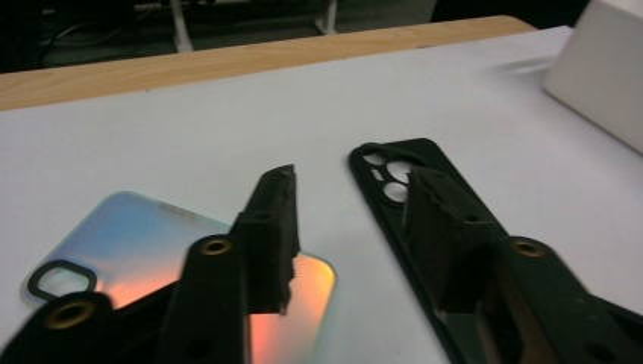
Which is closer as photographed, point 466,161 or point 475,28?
point 466,161

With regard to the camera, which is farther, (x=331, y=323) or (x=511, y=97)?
(x=511, y=97)

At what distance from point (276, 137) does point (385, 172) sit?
91 millimetres

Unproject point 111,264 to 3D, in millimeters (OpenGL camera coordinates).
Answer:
(-114, -45, -178)

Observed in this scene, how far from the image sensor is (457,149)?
27.7cm

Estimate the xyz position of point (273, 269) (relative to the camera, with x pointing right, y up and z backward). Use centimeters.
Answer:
(-1.1, -2.1, -7.8)

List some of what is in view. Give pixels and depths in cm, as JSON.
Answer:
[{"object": "shiny phone case", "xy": [143, 254], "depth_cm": 18.4}]

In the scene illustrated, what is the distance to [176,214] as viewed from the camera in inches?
8.03

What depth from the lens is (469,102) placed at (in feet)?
1.083

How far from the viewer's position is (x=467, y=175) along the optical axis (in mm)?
258

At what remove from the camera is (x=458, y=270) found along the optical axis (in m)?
0.076

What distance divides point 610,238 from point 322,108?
23.8 centimetres

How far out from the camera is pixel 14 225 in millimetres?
187

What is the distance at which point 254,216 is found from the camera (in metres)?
0.079

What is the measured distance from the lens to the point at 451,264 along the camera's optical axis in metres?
0.076

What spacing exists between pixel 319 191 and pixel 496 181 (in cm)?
14.2

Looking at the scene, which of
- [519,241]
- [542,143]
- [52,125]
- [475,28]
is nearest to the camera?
[519,241]

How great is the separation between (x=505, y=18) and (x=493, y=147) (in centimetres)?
40.0
